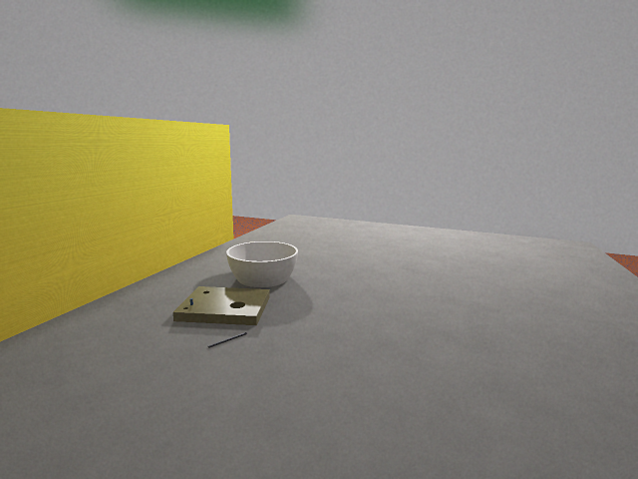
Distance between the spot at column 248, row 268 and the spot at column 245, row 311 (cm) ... 13.1 cm
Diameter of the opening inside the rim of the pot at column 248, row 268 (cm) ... 14.1 cm
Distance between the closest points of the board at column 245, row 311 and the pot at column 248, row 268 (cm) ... 3.4 cm
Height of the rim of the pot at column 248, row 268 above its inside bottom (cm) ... 5.5 cm
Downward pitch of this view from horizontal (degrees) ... 15°
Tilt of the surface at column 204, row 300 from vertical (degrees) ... 90°
